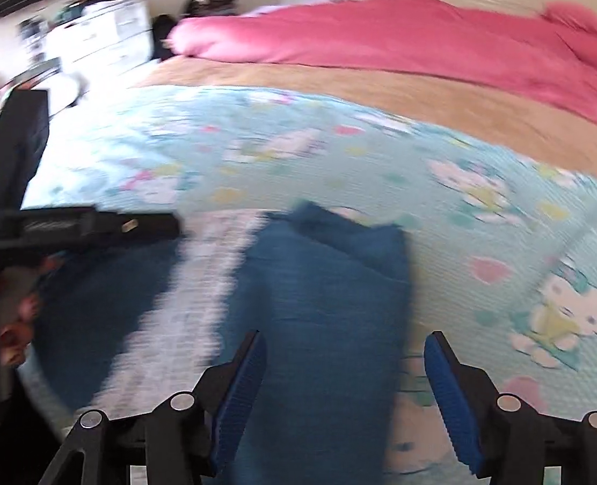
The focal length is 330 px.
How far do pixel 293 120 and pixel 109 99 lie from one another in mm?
630

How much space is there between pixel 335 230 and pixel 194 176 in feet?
0.696

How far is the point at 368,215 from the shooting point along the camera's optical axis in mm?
290

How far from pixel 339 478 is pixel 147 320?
15.7cm

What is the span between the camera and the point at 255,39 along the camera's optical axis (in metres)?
0.733

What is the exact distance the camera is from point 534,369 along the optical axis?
0.534 feet

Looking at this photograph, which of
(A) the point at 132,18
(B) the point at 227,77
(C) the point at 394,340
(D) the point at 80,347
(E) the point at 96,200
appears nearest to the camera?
(C) the point at 394,340

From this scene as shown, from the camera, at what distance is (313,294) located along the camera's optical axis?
0.663ft

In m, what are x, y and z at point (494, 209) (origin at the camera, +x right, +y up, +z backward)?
(0.192, 0.035, -0.285)

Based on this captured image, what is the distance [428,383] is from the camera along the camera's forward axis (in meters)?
0.171

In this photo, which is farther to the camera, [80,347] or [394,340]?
[80,347]

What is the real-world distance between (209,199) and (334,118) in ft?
0.721

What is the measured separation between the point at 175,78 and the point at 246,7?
2470 mm

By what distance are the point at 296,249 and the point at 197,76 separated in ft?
2.296

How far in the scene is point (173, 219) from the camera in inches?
8.21

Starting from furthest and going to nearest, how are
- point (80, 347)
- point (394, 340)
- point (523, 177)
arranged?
point (523, 177)
point (80, 347)
point (394, 340)

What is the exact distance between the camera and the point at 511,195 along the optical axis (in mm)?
297

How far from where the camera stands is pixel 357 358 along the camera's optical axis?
0.170 meters

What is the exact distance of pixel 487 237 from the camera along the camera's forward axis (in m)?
0.259

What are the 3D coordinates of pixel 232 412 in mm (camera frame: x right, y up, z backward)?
(-19, -44, -78)

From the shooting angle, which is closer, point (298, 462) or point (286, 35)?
point (298, 462)

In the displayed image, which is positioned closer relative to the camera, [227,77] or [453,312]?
[453,312]

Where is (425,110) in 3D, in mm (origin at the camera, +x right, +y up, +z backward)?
(193, 211, -461)
